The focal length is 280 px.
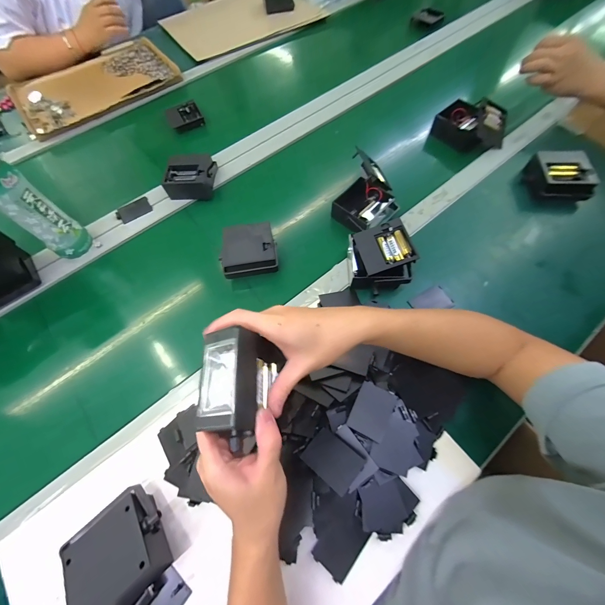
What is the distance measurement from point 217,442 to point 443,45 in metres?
1.066

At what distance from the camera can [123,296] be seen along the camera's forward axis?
637 millimetres

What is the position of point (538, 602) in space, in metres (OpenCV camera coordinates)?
(0.157, 0.200, 0.184)

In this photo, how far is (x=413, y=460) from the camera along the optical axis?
1.093 feet

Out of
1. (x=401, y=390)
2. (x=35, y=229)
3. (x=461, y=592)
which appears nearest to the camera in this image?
(x=461, y=592)

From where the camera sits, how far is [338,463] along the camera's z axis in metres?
0.318

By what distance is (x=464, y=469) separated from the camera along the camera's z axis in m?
0.349

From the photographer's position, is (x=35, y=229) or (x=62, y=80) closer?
(x=35, y=229)

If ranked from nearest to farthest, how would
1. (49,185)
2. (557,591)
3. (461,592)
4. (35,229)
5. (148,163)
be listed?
(557,591) → (461,592) → (35,229) → (49,185) → (148,163)

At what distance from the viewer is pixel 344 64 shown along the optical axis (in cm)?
114.8

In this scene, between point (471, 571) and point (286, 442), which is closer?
point (471, 571)

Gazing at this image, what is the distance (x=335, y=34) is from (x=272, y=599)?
157.1 cm

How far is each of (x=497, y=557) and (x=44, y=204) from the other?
27.34 inches

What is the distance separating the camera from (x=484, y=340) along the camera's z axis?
314 millimetres

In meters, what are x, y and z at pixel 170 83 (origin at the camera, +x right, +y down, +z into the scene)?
(-0.352, -0.583, 0.737)

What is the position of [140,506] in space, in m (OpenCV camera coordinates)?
(-0.187, 0.236, 0.320)

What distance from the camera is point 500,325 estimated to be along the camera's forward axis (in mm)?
327

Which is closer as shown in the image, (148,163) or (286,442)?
(286,442)

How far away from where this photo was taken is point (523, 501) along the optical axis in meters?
0.242

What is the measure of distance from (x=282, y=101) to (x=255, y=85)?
137 mm

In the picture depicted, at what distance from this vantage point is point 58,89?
0.743 metres

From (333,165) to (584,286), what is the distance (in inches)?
19.55

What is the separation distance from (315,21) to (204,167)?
0.755 m
